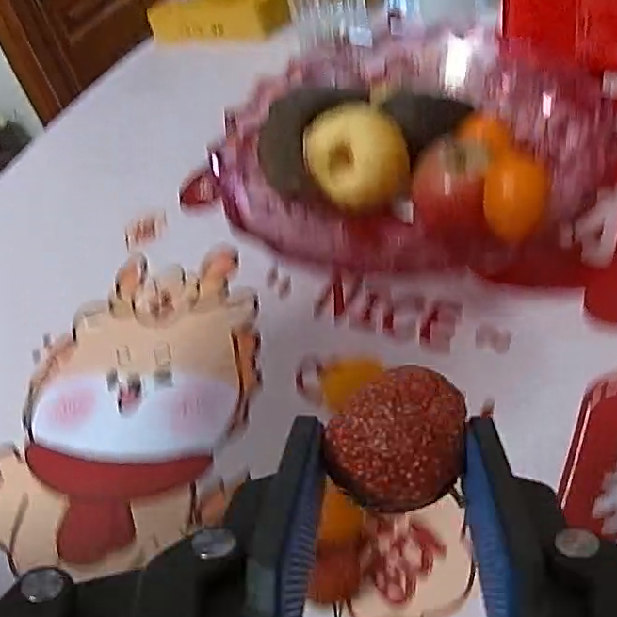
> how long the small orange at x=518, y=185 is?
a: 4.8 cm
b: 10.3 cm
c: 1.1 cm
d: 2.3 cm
a
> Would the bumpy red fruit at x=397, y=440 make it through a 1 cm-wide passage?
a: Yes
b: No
b
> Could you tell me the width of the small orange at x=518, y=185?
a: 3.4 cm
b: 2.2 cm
a
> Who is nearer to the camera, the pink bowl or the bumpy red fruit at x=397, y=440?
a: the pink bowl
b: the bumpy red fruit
b
